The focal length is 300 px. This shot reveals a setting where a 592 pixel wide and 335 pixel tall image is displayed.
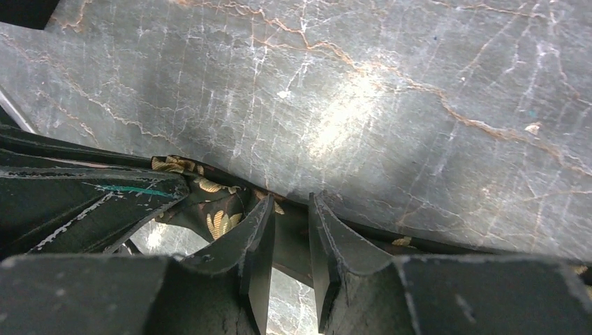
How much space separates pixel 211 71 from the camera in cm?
17.0

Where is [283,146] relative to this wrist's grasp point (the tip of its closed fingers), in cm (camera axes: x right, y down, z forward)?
(-0.4, -2.8, 0.9)

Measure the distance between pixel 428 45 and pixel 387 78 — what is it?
0.020 metres

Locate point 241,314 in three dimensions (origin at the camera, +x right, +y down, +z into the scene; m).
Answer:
(-0.011, 0.030, 0.062)

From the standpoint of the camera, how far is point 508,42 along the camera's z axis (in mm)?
111

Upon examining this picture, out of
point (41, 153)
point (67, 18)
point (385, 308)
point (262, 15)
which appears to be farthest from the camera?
point (67, 18)

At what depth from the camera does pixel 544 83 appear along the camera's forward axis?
0.356ft

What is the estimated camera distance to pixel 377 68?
0.132 m

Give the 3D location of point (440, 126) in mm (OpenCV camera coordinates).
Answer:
(61, -17, 125)

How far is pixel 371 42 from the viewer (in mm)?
132

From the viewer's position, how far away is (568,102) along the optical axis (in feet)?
0.350

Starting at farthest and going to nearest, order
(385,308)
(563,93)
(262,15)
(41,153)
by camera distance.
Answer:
(262,15) > (41,153) > (563,93) > (385,308)

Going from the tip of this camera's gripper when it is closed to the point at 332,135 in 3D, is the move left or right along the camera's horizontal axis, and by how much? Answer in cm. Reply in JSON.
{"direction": "right", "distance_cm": 2.0}

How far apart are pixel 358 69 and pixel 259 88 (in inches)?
2.07

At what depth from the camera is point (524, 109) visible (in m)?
0.112

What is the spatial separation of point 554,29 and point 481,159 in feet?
0.165

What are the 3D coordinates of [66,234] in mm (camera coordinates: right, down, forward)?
(-98, 28, 129)

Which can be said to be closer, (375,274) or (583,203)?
(375,274)

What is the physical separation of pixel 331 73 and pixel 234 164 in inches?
2.93

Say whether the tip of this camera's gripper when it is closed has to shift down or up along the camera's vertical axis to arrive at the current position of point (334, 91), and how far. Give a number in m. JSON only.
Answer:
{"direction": "up", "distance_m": 0.053}

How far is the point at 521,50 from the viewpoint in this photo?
110mm

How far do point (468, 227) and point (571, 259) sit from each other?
35mm

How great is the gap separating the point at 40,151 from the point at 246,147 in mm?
92

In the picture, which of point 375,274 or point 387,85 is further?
point 387,85

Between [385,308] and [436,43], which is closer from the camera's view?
[385,308]

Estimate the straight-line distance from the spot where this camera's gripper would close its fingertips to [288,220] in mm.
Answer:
13

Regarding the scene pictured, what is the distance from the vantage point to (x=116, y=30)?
0.197m
